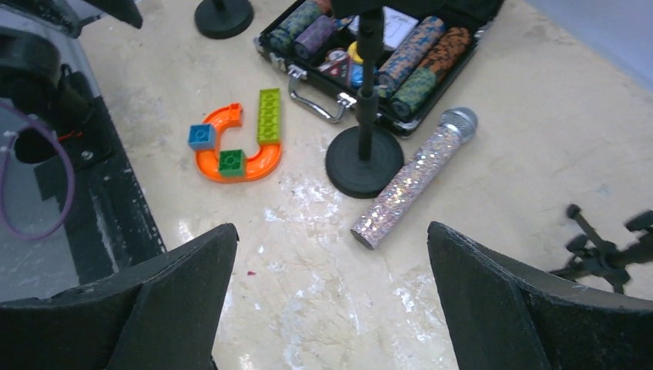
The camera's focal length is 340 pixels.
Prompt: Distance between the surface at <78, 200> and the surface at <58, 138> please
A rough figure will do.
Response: 12 centimetres

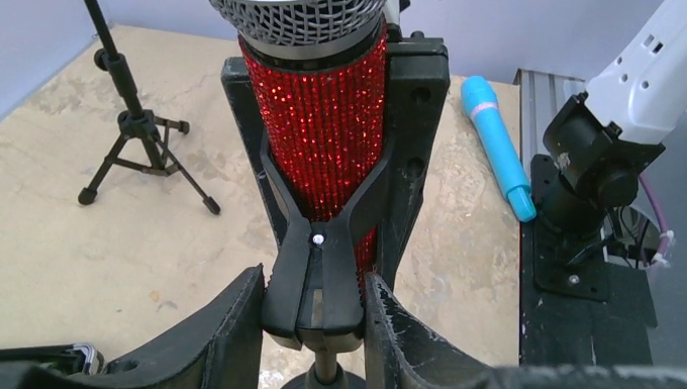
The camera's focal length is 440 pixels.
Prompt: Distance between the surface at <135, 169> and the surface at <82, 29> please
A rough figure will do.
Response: 41 centimetres

